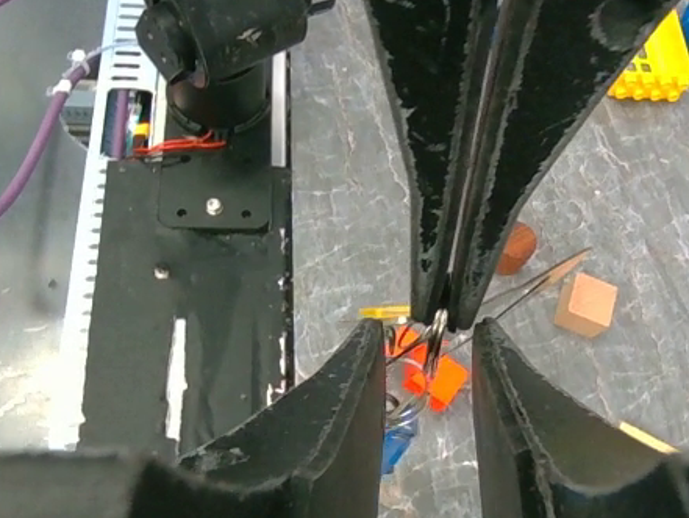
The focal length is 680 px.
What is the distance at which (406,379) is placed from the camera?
16.28 inches

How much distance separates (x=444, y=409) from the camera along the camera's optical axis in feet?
1.35

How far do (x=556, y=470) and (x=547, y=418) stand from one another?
0.067 feet

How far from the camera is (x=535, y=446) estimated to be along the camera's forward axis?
7.6 centimetres

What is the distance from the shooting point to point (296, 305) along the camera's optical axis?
439 millimetres

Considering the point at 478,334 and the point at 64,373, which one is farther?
the point at 64,373

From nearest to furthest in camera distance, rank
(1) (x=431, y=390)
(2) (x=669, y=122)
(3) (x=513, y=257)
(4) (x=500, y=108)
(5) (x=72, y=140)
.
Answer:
(4) (x=500, y=108), (1) (x=431, y=390), (3) (x=513, y=257), (5) (x=72, y=140), (2) (x=669, y=122)

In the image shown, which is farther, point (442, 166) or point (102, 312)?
point (102, 312)

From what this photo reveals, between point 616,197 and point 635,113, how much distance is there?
0.09 m

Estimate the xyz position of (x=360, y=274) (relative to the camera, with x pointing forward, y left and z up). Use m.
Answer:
(0.451, -0.012, -0.010)

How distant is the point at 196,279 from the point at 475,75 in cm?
36.1

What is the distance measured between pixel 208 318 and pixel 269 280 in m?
0.04

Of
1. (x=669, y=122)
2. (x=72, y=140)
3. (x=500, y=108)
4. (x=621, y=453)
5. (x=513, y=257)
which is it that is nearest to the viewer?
(x=621, y=453)

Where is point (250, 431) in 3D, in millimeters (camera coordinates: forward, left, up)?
(88, 11, -22)

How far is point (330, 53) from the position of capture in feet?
1.71

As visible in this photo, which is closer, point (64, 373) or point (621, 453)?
point (621, 453)

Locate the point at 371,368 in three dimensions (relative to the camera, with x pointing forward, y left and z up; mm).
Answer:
(112, -5, -18)

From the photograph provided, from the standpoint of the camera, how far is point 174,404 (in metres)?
0.41

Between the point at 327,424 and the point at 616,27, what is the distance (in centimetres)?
6.3

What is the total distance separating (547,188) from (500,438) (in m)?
0.44

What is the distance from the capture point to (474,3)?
83 millimetres

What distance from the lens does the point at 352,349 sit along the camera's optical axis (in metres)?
0.12

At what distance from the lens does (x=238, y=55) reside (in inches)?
14.63
